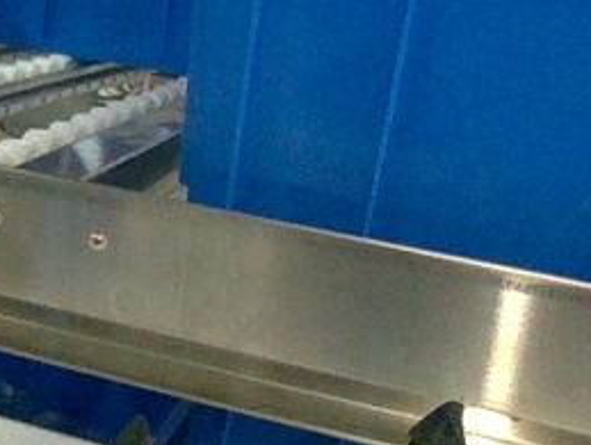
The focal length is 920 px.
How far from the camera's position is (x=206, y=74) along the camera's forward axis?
42.4 cm

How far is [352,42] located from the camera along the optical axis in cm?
40.5

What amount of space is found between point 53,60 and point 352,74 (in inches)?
22.54

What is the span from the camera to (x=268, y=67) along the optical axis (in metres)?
0.416

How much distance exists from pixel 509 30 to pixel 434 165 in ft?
0.213

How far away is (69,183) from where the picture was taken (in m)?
0.425

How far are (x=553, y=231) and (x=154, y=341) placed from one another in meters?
0.191

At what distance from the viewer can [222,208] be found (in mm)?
442

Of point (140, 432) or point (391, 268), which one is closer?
point (140, 432)

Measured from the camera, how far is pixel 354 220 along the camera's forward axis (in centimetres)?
43.0

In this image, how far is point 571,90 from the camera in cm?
39.5

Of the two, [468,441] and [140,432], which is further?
[468,441]

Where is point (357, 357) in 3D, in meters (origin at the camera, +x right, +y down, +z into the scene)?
(0.027, 0.062, 0.424)

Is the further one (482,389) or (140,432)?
(482,389)

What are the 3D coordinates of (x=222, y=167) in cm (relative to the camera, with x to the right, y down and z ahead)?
(-3.5, -2.6, 43.6)

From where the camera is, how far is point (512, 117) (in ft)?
1.323

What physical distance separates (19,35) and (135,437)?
0.917 meters

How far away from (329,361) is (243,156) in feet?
0.340

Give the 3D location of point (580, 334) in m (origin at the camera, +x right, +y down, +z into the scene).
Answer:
(0.119, 0.047, 0.400)

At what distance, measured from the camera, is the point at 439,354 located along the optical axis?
1.364 feet
